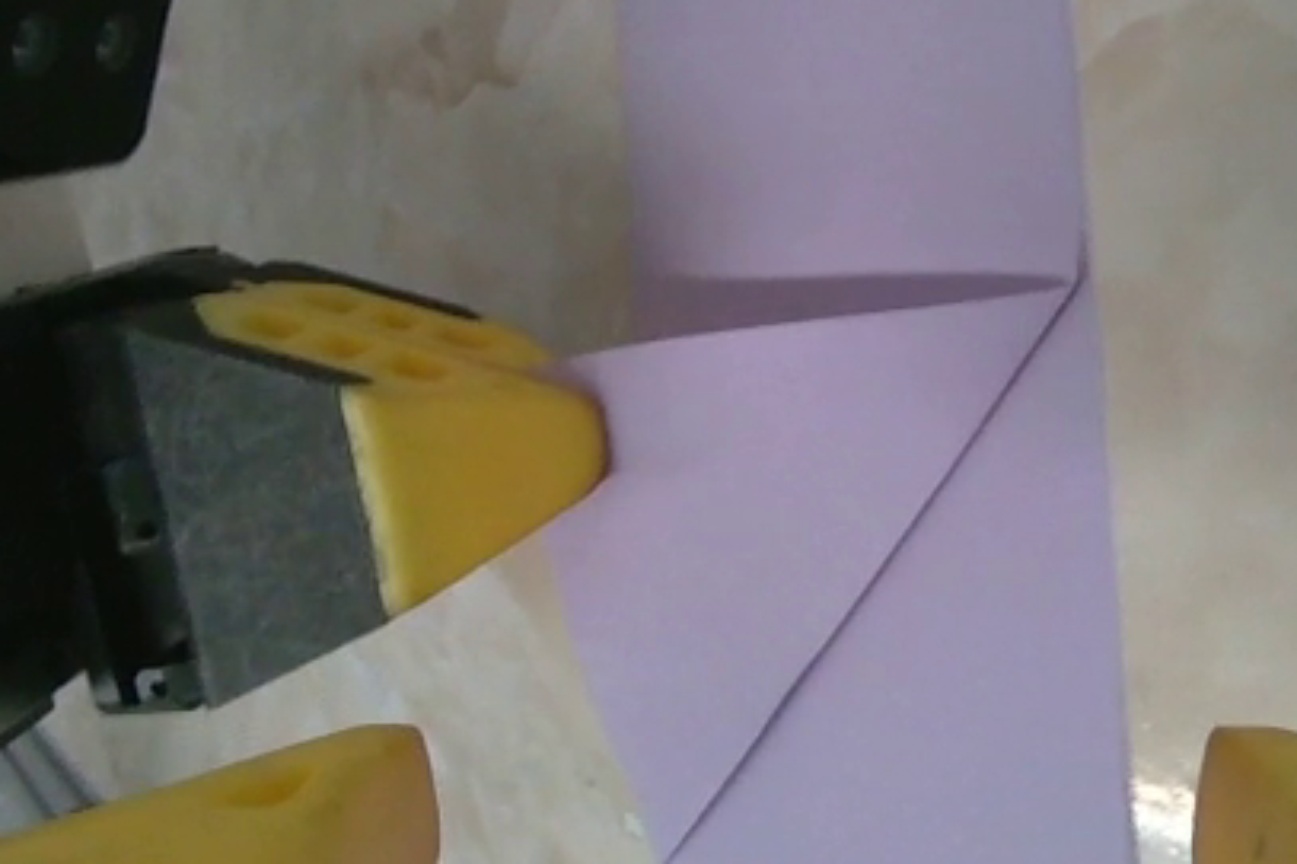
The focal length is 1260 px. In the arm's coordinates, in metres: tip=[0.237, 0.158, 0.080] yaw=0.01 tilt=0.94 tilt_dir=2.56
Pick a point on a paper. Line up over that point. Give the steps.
Paper: pixel (833, 572)
Going straight down, the gripper lands at: (1288, 637)
Error right in the image ~ -0.073 m
Error up in the image ~ -0.002 m
Image right, in the arm's axes = (cos(yaw), sin(yaw)) = (cos(0.01), sin(0.01)) = (1.000, 0.010)
Image up, in the arm's axes = (-sin(yaw), cos(yaw)) = (-0.010, 1.000)
Move = error right * image right + error up * image up = -0.073 * (1.000, 0.010) + (-0.002) * (-0.010, 1.000) = (-0.073, -0.003) m
New position = tip + move = (0.237, 0.158) + (-0.073, -0.003) = (0.164, 0.155) m
Distance to move = sqrt((-0.073)**2 + (-0.003)**2) = 0.073 m
Lined up before moving (within 0.02 m)? 0.073 >= 0.02, so no
